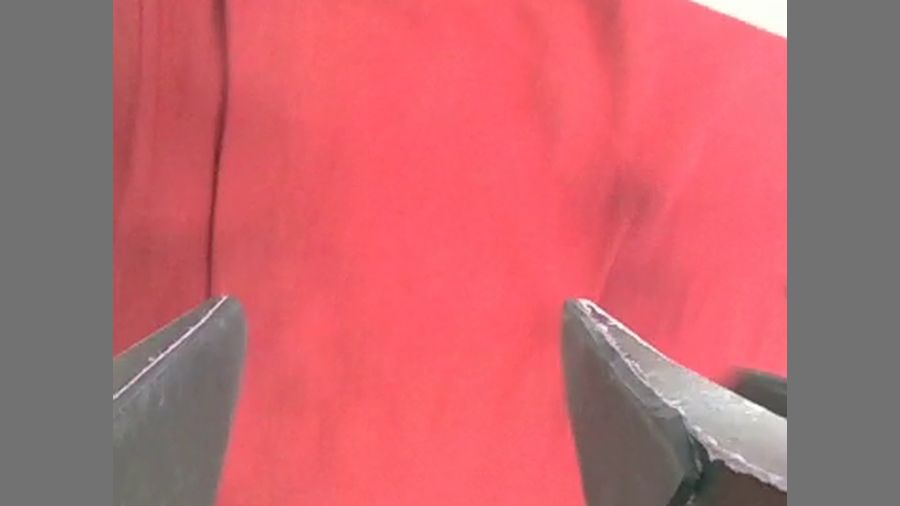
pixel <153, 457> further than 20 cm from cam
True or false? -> False
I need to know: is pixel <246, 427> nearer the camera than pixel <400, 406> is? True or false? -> True
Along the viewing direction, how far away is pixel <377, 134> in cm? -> Approximately 25.7 cm
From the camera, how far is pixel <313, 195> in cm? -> Approximately 24.6 cm
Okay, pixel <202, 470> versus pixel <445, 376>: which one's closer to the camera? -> Pixel <202, 470>
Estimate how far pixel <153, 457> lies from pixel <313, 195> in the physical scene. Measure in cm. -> Approximately 15.1 cm
